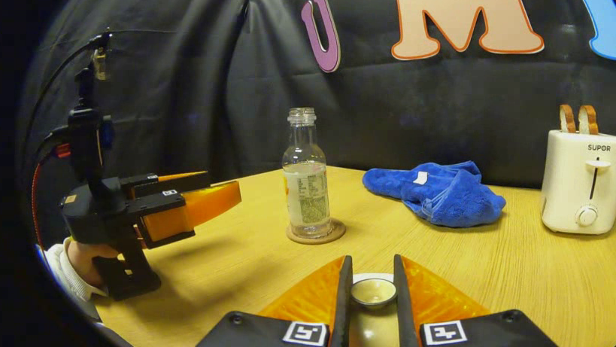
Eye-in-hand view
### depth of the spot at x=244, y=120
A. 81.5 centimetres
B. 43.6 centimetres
A. 81.5 centimetres

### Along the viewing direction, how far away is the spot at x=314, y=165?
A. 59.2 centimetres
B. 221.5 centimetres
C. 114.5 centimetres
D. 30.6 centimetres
D. 30.6 centimetres

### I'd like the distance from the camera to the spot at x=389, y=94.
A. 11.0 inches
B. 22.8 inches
B. 22.8 inches

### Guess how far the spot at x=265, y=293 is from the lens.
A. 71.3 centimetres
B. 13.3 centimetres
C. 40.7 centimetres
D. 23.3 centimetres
D. 23.3 centimetres

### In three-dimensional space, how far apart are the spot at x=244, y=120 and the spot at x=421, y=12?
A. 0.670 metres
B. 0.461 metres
A. 0.670 metres

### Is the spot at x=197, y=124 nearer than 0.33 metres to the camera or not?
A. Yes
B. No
B. No

